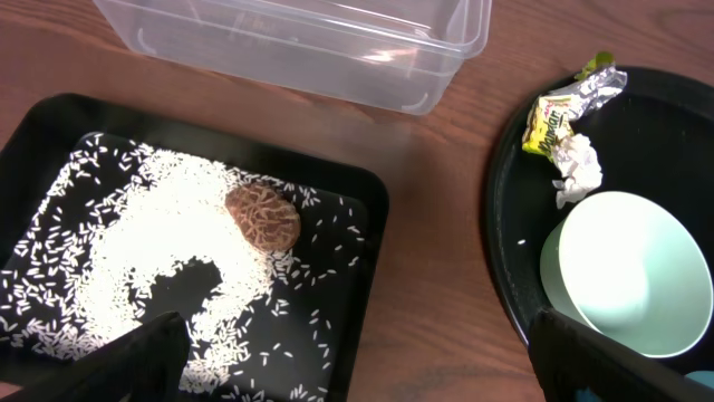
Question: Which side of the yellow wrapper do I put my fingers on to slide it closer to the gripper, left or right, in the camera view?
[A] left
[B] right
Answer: B

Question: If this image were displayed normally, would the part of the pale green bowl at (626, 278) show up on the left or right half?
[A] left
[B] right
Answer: B

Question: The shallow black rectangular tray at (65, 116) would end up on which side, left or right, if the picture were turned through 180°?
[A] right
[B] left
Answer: A

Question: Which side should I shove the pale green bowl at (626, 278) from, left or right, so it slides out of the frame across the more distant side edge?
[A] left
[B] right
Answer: B

